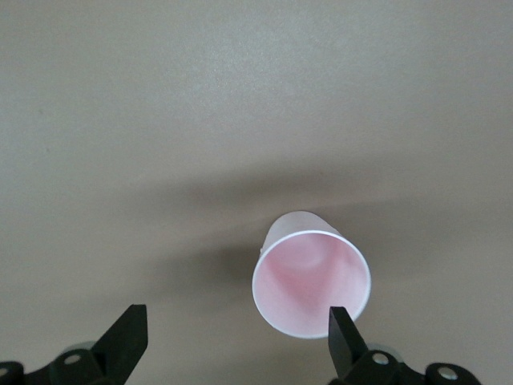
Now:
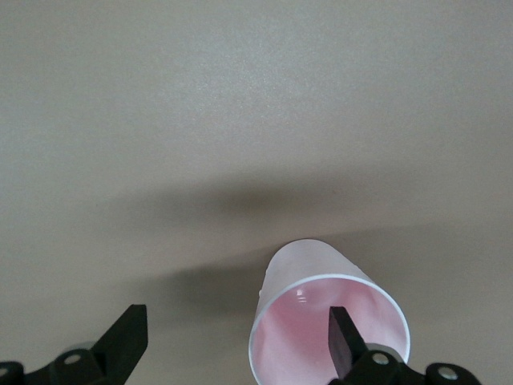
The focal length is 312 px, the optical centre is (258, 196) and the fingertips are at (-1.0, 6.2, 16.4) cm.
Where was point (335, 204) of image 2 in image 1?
[323, 183]
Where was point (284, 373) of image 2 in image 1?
[279, 308]
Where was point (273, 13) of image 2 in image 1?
[272, 28]
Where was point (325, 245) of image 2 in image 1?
[313, 215]
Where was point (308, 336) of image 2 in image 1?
[298, 285]
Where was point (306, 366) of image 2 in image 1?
[297, 306]
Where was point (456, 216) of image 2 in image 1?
[428, 192]
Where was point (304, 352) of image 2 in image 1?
[296, 297]
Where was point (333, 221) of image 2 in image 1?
[321, 197]
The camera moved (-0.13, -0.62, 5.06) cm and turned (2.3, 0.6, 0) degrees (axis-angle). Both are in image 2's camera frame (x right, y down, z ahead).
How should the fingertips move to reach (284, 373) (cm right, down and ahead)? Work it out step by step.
Match in image 1: (279, 308)
Lens distortion: small
Corrected for the turn = (279, 308) rotated by (-2.3, -0.6, 0) degrees = (276, 322)
Disparity in y = 322 − 373 = -51 px
Pixels from centre = 322 − 196 = 126 px
Depth = (focal length × move down − pixels from centre × move ahead) ÷ disparity = (312 × (-0.62) − 126 × 5.06) ÷ (-51) = (-193.44 − 637.56) ÷ (-51) = -831 ÷ (-51) = 16.3 cm
Right of the camera ≈ 1.4 cm
Down from the camera ≈ 9.4 cm
Offset = (right, down, depth) − fingertips = (1.4, 9.4, 16.3) − (-1.0, 6.2, 16.4) = (2.4, 3.2, -0.1) cm
Would the fingertips close on that exact spot? no
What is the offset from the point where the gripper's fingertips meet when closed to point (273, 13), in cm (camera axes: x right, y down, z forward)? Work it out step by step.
Match in image 1: (272, 28)
Lens distortion: small
Corrected for the turn = (272, 28) rotated by (-2.3, -0.6, 0) degrees = (268, 44)
Disparity in y = 44 − 13 = 31 px
Pixels from centre = 44 − 196 = -152 px
Depth = (focal length × move down − pixels from centre × move ahead) ÷ disparity = (312 × (-0.62) − (-152) × 5.06) ÷ 31 = (-193.44 − (-769.12)) ÷ 31 = 575.68 ÷ 31 = 18.6 cm
Right of the camera = (x − centre x) × depth ÷ focal length = (273 − 258) × 18.6 ÷ 312 = 0.9 cm
Down from the camera = (y − centre y) × depth ÷ focal length = (13 − 196) × 18.6 ÷ 312 = -10.9 cm
Offset = (right, down, depth) − fingertips = (0.9, -10.9, 18.6) − (-1.0, 6.2, 16.4) = (1.9, -17.1, 2.2) cm
Would the fingertips close on that exact spot? no
